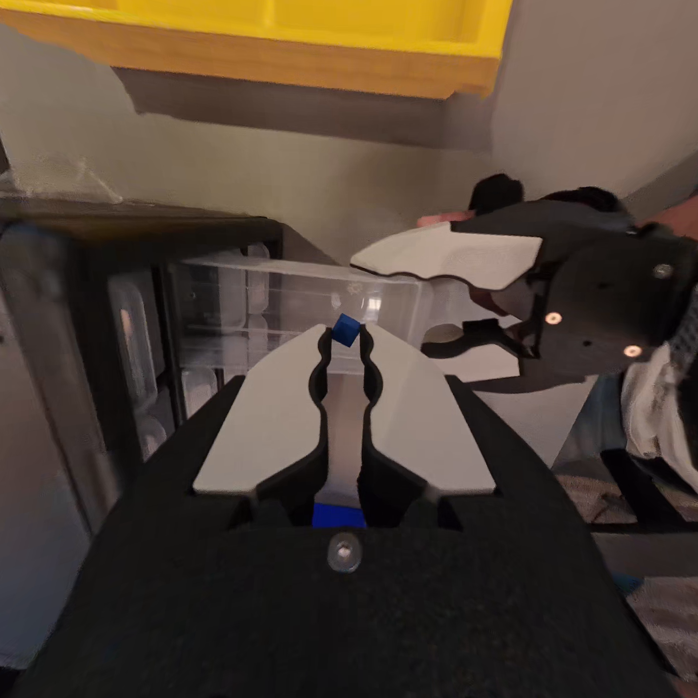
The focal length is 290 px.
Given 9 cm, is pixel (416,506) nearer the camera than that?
yes
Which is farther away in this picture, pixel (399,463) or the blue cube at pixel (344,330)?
the blue cube at pixel (344,330)
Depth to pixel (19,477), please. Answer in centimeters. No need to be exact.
10 cm
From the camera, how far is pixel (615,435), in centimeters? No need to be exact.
43 cm
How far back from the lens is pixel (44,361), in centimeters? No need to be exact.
8 cm
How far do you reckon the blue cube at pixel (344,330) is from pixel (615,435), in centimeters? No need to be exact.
51 cm
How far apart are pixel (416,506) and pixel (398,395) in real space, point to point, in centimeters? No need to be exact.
3 cm
